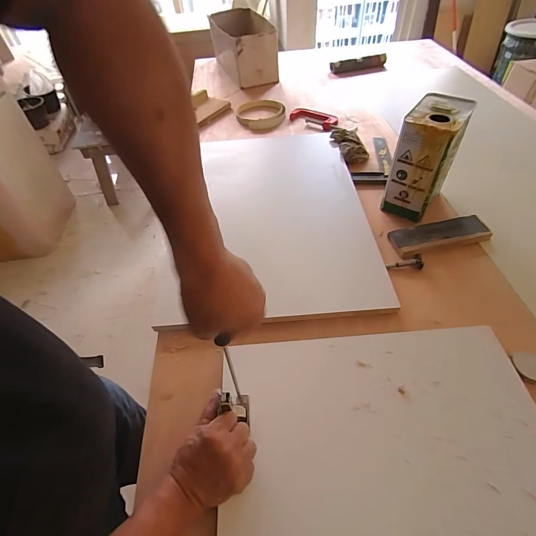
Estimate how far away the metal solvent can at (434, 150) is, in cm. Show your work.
Edges: (447, 95), (397, 216)
Real size ≈ 30.8 cm
Size in pixels = √((447 - 397)² + (216 - 95)²) = 131 px
Focal length ≈ 320 px
Distance = focal length · real size / size in pixels = 320 · 30.8 / 131 = 75.2 cm
